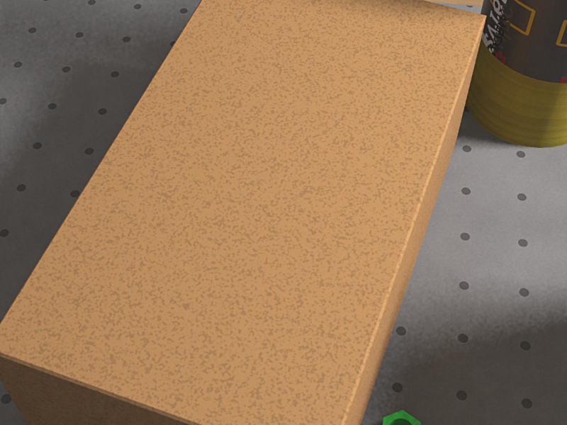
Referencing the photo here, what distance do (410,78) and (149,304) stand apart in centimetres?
12.1

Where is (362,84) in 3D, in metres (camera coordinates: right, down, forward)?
(0.027, -0.044, 0.307)

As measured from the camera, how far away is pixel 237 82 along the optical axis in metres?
0.31

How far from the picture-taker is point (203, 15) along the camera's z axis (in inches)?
12.87

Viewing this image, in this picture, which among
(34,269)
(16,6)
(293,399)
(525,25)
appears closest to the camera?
(293,399)

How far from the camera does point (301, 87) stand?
306 mm

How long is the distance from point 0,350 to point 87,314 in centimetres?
2.5

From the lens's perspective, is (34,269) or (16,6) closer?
(34,269)

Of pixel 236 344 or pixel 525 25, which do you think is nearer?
pixel 236 344

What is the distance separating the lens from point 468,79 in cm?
33.9

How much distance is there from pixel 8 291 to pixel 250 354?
0.449ft

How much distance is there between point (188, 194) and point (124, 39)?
0.17m

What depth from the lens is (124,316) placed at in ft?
0.84

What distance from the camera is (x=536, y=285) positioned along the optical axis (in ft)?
1.14

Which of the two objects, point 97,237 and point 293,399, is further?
point 97,237

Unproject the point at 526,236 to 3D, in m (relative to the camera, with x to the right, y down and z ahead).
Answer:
(0.097, 0.010, 0.360)

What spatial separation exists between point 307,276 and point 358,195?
3.4cm

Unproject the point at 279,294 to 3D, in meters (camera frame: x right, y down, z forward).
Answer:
(-0.001, 0.024, 0.259)

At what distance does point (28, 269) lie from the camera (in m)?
0.35

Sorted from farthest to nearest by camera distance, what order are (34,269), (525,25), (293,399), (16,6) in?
(16,6) > (525,25) > (34,269) > (293,399)

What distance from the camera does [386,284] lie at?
0.26m

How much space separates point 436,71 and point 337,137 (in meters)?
0.05

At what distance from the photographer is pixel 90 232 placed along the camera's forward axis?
0.891ft
